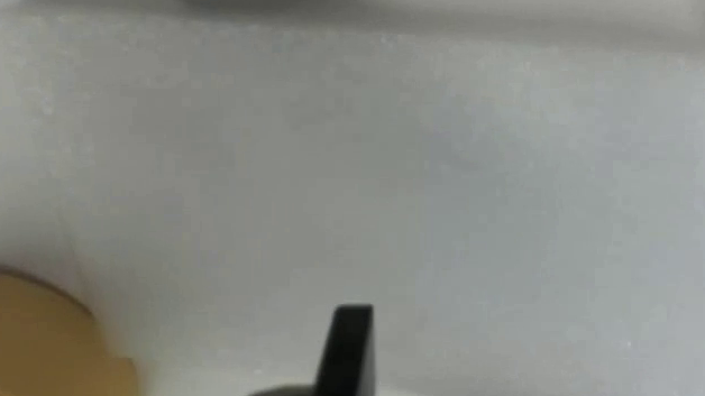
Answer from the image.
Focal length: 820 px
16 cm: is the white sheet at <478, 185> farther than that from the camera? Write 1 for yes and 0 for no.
1
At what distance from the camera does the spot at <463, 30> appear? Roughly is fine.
Roughly 22 cm.
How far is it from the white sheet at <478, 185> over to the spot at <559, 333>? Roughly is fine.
Roughly 6 cm.
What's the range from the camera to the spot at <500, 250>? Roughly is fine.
Roughly 25 cm.
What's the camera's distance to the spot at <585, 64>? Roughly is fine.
Roughly 22 cm.
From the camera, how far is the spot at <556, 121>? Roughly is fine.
Roughly 23 cm.
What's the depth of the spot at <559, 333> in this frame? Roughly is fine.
Roughly 26 cm.
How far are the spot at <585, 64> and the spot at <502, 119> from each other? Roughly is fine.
Roughly 3 cm.
